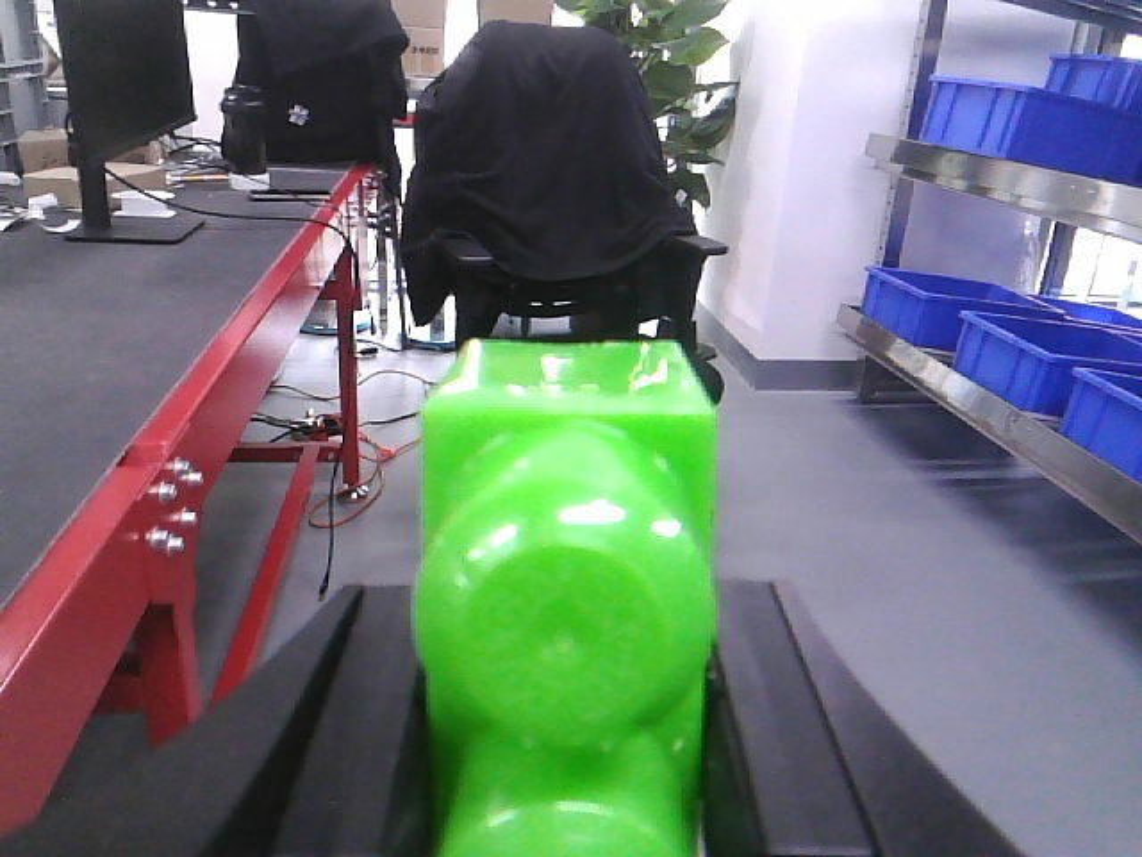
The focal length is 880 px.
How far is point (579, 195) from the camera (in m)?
2.049
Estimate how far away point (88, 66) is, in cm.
124.5
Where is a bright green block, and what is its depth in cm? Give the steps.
Location: (566, 588)
Edge pixels: (414, 598), (716, 598)
Size in the image = 716 - 414 = 302 px
Physical size: about 3.0 cm
Distance from the camera = focal length * physical size / size in the image = 880 * 3.0 / 302 = 8.7 cm
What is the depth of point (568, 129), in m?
2.027
